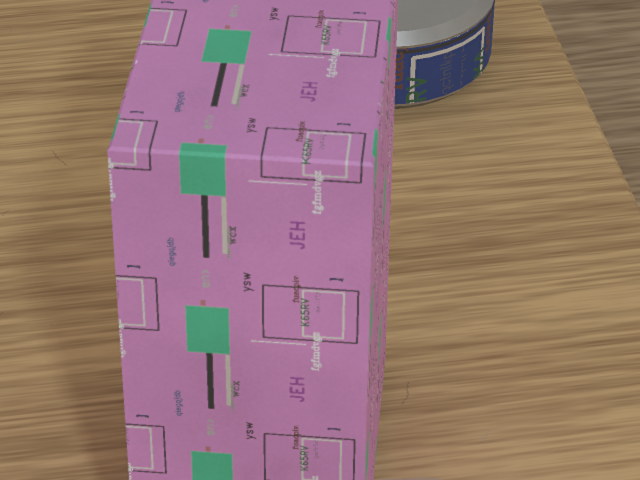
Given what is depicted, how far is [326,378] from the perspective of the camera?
560 millimetres

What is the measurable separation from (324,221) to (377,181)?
2.3cm

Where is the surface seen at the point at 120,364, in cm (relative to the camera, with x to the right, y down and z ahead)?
(-6.5, 4.1, 69.6)

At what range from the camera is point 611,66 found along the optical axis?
2.387 metres

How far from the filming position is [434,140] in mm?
797

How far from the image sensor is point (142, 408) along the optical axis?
1.880ft

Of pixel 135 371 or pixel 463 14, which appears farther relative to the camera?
pixel 463 14

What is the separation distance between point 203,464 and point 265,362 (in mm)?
43

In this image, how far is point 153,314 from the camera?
0.552m

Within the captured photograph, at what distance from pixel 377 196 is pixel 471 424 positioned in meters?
0.147

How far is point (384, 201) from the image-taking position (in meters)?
0.600

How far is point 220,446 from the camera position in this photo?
0.579 m

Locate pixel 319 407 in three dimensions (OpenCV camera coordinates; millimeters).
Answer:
(0, 45, 567)

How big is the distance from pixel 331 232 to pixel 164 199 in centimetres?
4.2

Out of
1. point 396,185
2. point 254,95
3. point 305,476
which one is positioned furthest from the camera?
point 396,185

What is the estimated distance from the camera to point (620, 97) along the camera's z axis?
2339mm

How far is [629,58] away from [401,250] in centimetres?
169.9

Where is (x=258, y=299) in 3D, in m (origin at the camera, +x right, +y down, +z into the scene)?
(-0.016, 0.015, 0.546)

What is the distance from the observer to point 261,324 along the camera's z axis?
551 mm

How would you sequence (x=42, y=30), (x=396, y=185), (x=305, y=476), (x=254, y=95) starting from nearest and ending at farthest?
(x=254, y=95) → (x=305, y=476) → (x=396, y=185) → (x=42, y=30)

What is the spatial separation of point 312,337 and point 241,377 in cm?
2.4

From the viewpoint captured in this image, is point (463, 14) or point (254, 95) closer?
point (254, 95)

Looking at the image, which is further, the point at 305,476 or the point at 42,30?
the point at 42,30
